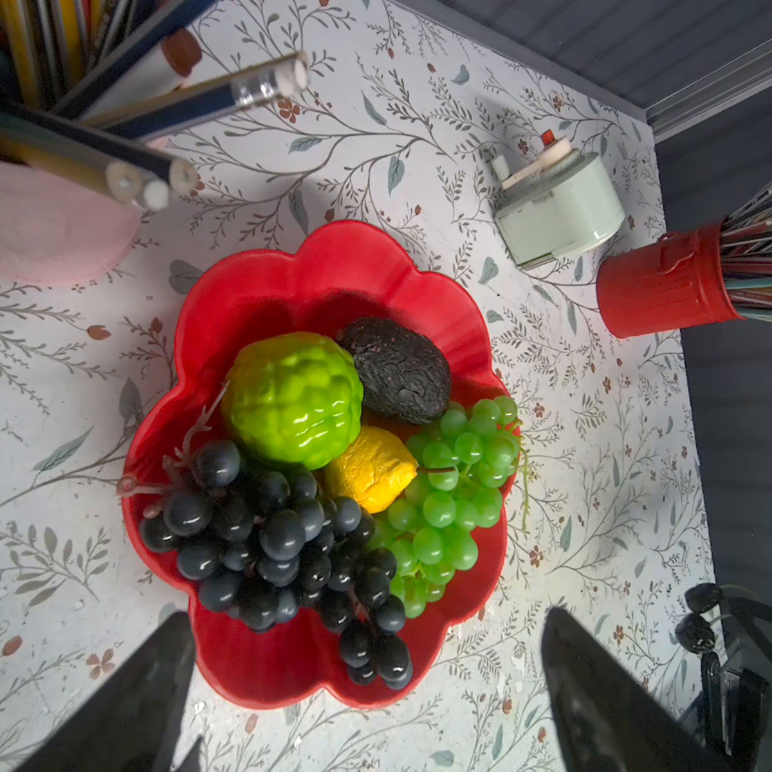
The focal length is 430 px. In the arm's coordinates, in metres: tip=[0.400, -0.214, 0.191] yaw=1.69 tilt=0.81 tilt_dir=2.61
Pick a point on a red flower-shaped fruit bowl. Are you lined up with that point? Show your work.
Red flower-shaped fruit bowl: at (269, 293)
Where the gripper would land, going straight down: (222, 550)
Error right in the image ≈ 0.029 m
Error up in the image ≈ 0.120 m
Image right, in the arm's axes = (cos(yaw), sin(yaw)) = (cos(1.69), sin(1.69)) = (-0.119, 0.993)
Image up, in the arm's axes = (-sin(yaw), cos(yaw)) = (-0.993, -0.119)
Move = error right * image right + error up * image up = 0.029 * (-0.119, 0.993) + 0.120 * (-0.993, -0.119) = (-0.123, 0.015) m
Target = tip + move = (0.400, -0.214) + (-0.123, 0.015) = (0.277, -0.199) m
Distance to move = sqrt((-0.123)^2 + 0.015^2) = 0.124 m
Lined up (within 0.02 m)? 0.124 >= 0.02, so no
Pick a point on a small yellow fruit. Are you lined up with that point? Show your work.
Small yellow fruit: at (372, 473)
Where the gripper would land, going straight down: (222, 550)
Error right in the image ≈ 0.088 m
Error up in the image ≈ 0.028 m
Image right, in the arm's axes = (cos(yaw), sin(yaw)) = (cos(1.69), sin(1.69)) = (-0.119, 0.993)
Image up, in the arm's axes = (-sin(yaw), cos(yaw)) = (-0.993, -0.119)
Move = error right * image right + error up * image up = 0.088 * (-0.119, 0.993) + 0.028 * (-0.993, -0.119) = (-0.038, 0.084) m
Target = tip + move = (0.400, -0.214) + (-0.038, 0.084) = (0.362, -0.130) m
Distance to move = sqrt((-0.038)^2 + 0.084^2) = 0.092 m
Lined up (within 0.02 m)? 0.092 >= 0.02, so no
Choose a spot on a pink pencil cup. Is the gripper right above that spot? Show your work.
Pink pencil cup: at (24, 223)
Where the gripper would land, going straight down: (222, 550)
Error right in the image ≈ -0.074 m
Error up in the image ≈ 0.111 m
Image right, in the arm's axes = (cos(yaw), sin(yaw)) = (cos(1.69), sin(1.69)) = (-0.119, 0.993)
Image up, in the arm's axes = (-sin(yaw), cos(yaw)) = (-0.993, -0.119)
Move = error right * image right + error up * image up = -0.074 * (-0.119, 0.993) + 0.111 * (-0.993, -0.119) = (-0.101, -0.087) m
Target = tip + move = (0.400, -0.214) + (-0.101, -0.087) = (0.299, -0.301) m
Distance to move = sqrt((-0.101)^2 + (-0.087)^2) = 0.133 m
Lined up (within 0.02 m)? 0.133 >= 0.02, so no
